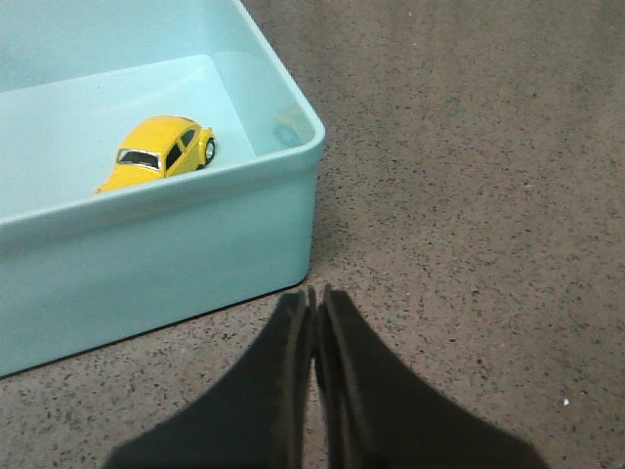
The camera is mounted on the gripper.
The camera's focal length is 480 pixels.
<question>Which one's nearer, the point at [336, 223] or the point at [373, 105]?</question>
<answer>point at [336, 223]</answer>
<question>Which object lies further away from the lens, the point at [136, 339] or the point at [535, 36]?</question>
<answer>point at [535, 36]</answer>
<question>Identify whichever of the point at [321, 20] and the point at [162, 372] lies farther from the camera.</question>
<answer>point at [321, 20]</answer>
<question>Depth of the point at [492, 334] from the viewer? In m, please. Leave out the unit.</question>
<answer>0.250</answer>
